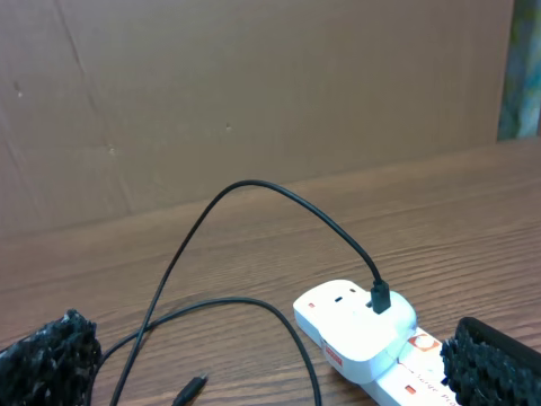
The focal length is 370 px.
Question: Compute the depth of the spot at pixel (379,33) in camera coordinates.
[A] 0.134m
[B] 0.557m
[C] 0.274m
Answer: B

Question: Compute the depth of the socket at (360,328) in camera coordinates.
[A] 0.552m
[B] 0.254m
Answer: B

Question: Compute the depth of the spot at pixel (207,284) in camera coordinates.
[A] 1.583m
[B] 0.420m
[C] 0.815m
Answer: B

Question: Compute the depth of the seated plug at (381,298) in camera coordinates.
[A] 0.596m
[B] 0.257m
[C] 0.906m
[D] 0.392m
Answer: B

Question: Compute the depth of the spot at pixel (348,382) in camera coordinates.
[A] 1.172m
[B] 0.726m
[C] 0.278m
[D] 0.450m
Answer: C

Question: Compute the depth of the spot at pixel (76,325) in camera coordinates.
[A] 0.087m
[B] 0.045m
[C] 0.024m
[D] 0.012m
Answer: A

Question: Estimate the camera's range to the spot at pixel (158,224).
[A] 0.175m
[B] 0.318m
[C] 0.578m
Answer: C

